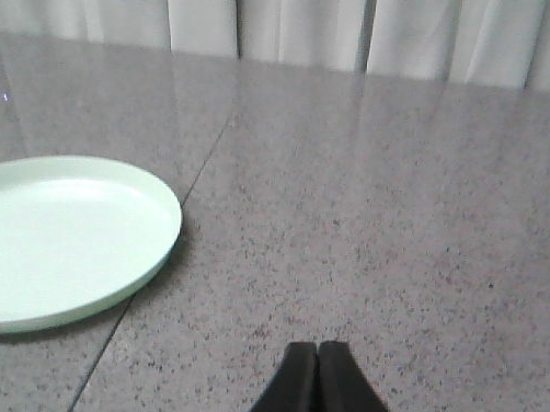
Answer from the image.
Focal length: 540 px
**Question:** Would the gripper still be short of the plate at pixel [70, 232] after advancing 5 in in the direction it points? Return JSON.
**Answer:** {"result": true}

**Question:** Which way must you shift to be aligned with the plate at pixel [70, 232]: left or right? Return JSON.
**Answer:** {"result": "left"}

